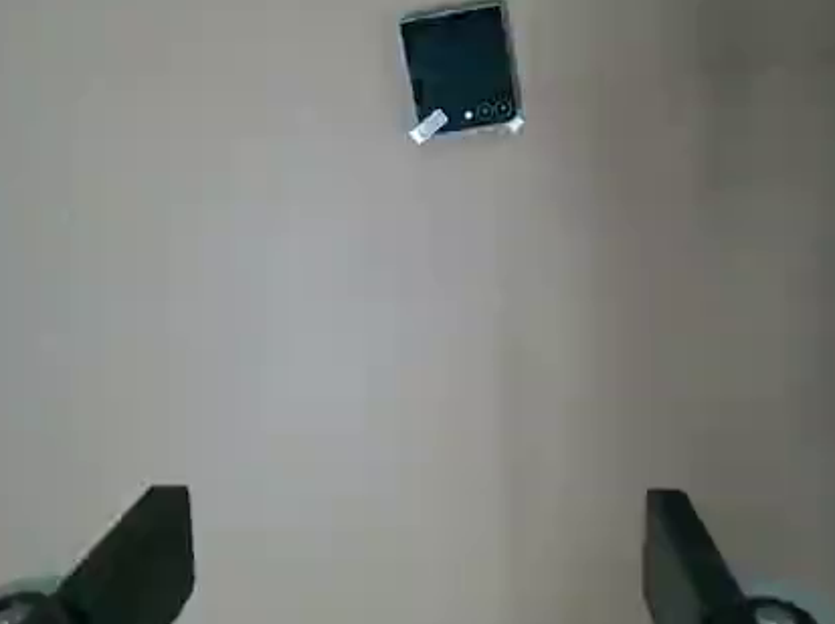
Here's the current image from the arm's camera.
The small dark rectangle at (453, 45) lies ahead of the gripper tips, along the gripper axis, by 42 cm.
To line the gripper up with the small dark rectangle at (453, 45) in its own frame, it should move 1 cm to the left and 14 cm up.
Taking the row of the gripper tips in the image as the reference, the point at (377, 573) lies below it.
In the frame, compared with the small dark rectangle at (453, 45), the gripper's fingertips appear lower.
